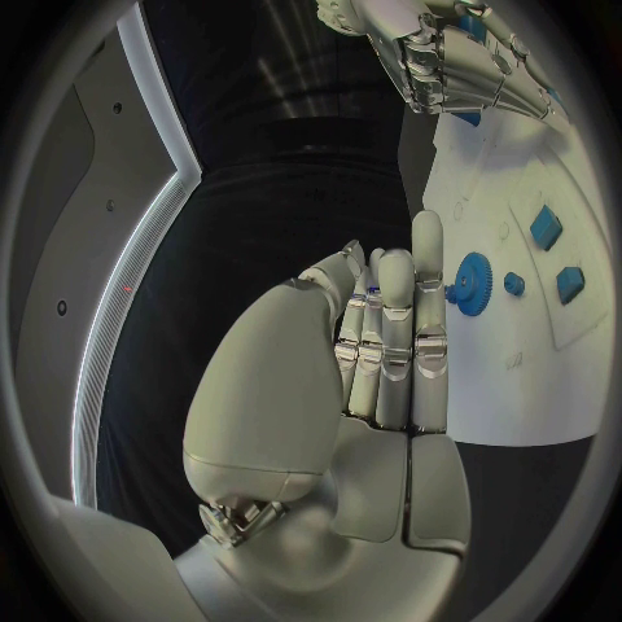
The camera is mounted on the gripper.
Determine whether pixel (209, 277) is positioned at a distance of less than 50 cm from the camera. no
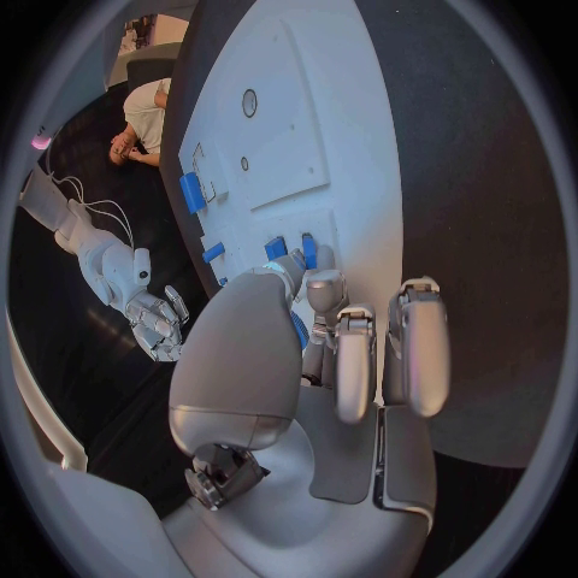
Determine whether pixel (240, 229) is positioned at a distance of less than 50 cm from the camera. yes
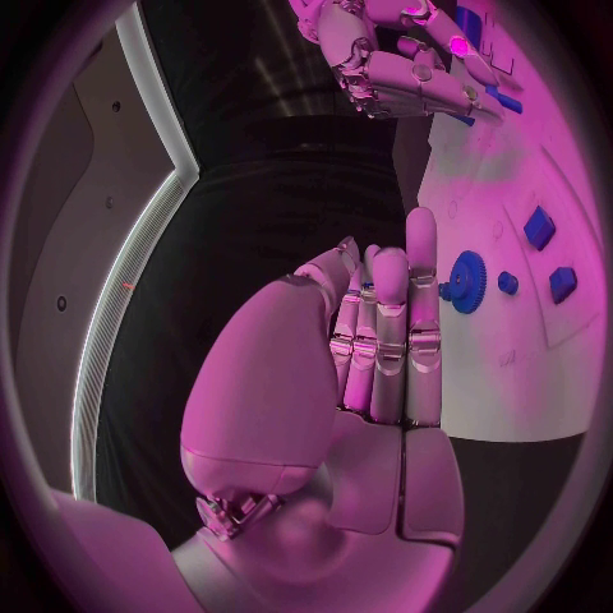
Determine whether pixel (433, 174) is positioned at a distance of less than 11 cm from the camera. no
